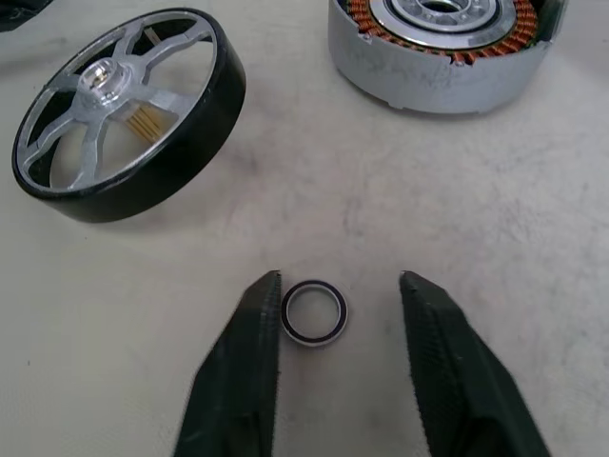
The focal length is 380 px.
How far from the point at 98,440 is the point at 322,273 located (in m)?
0.077

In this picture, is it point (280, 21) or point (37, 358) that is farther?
point (280, 21)

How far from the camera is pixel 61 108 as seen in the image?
140 mm

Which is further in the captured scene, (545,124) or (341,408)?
(545,124)

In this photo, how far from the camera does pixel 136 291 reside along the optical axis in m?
0.121

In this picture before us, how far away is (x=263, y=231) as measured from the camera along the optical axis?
0.421 ft

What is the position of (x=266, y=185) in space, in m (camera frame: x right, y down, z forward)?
(-0.012, -0.016, 0.137)

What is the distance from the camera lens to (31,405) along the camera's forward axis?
10.5 centimetres

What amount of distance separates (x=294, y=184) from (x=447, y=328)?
0.080m

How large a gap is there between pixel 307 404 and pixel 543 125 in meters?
0.138

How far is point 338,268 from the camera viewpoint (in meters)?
0.120

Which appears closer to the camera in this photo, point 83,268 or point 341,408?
point 341,408

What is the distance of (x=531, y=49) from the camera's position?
12.7cm

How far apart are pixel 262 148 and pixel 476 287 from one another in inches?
3.53

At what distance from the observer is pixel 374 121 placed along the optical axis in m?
0.150

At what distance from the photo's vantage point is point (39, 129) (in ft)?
0.444

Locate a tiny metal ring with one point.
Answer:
(314, 311)

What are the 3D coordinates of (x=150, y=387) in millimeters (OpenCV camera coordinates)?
(-42, 45, 106)
